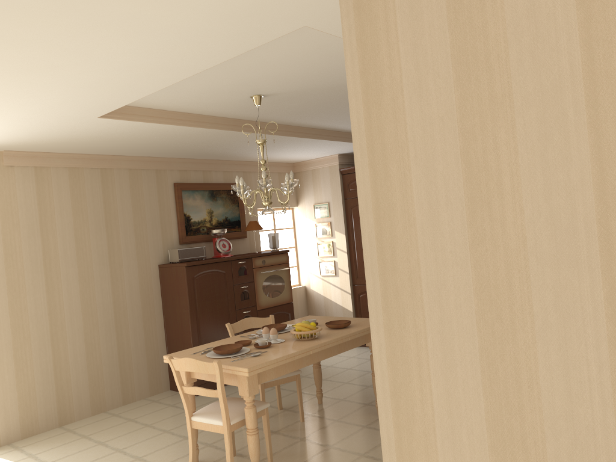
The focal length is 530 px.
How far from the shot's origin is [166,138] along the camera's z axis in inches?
187

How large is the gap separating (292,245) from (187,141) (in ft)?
9.35

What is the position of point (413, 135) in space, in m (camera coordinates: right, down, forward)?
(0.31, -0.28, 1.55)

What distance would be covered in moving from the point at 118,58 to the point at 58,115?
125cm

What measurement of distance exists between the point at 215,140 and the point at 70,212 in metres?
1.53

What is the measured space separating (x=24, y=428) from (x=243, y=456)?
2.15 metres

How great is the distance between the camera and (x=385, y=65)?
160cm

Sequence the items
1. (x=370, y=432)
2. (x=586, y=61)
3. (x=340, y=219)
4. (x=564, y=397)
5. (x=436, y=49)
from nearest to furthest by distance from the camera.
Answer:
1. (x=586, y=61)
2. (x=564, y=397)
3. (x=436, y=49)
4. (x=370, y=432)
5. (x=340, y=219)

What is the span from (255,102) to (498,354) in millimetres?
3010

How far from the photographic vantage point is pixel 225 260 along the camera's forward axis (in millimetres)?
5744

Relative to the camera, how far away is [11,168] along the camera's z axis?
4685 mm

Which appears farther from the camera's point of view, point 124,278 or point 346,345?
point 124,278

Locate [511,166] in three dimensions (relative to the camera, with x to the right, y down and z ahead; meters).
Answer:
(0.52, -0.17, 1.37)

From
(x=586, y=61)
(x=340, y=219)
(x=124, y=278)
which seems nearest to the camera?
(x=586, y=61)

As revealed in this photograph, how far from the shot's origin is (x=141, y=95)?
11.0 feet

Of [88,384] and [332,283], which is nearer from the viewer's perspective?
[88,384]

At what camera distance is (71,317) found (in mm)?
4982

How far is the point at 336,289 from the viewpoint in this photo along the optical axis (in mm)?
7034

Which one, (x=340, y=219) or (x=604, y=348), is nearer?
(x=604, y=348)

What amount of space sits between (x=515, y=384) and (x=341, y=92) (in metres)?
3.13

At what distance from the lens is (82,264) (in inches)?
200

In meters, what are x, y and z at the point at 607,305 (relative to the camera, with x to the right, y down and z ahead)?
(0.70, 0.17, 1.24)

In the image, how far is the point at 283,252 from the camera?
21.0ft
